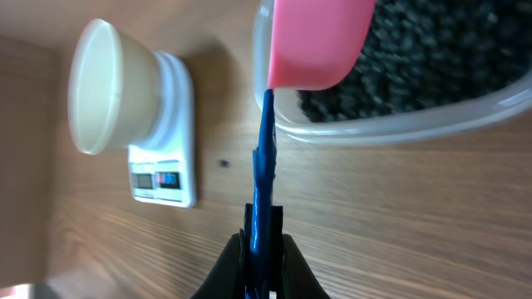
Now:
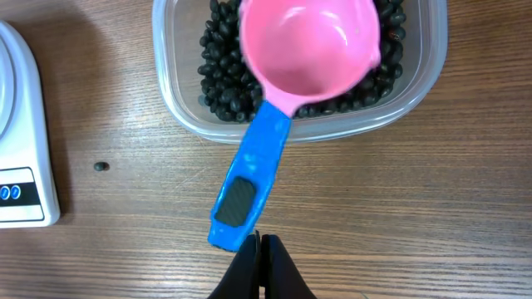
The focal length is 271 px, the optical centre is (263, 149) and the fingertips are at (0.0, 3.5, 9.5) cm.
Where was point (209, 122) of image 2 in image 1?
[297, 123]
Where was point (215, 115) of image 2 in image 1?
[305, 117]
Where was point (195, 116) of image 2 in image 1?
[286, 118]
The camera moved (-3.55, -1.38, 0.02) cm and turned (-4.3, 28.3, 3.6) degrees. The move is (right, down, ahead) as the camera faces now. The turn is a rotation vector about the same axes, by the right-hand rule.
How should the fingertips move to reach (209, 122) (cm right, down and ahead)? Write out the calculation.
In image 1: (297, 123)
Lens distortion: small
Without the rotation = (297, 123) rotated by (4.3, -28.3, -3.6) degrees = (155, 102)
Shift in x = 155 - 209 = -54 px
Pixels from centre = 155 - 263 = -108 px
Depth = (focal length · move right - pixels from centre · move ahead) / shift = (271 · (-3.55) - (-108) · 0.02) / (-54) = (-962.05 - (-2.16)) / (-54) = -959.89 / (-54) = 17.8 cm
Right of the camera = (x - centre x) · depth / focal length = (209 - 263) · 17.8 / 271 = -3.5 cm
Down from the camera = (y - centre y) · depth / focal length = (122 - 149) · 17.8 / 271 = -1.8 cm
Offset = (right, down, depth) - fingertips = (-3.5, -1.8, 17.8) - (0.0, 3.5, 9.5) = (-3.5, -5.3, 8.3) cm
Would closing now pinch that exact spot? no
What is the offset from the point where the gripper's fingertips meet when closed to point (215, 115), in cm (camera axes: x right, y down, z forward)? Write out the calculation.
In image 1: (305, 117)
Lens distortion: small
Without the rotation = (305, 117) rotated by (4.3, -28.3, -3.6) degrees = (164, 95)
Shift in x = 164 - 215 = -51 px
Pixels from centre = 164 - 263 = -99 px
Depth = (focal length · move right - pixels from centre · move ahead) / shift = (271 · (-3.55) - (-99) · 0.02) / (-51) = (-962.05 - (-1.98)) / (-51) = -960.07 / (-51) = 18.8 cm
Right of the camera = (x - centre x) · depth / focal length = (215 - 263) · 18.8 / 271 = -3.3 cm
Down from the camera = (y - centre y) · depth / focal length = (115 - 149) · 18.8 / 271 = -2.4 cm
Offset = (right, down, depth) - fingertips = (-3.3, -2.4, 18.8) - (0.0, 3.5, 9.5) = (-3.3, -5.9, 9.3) cm
Would closing now pinch that exact spot? no
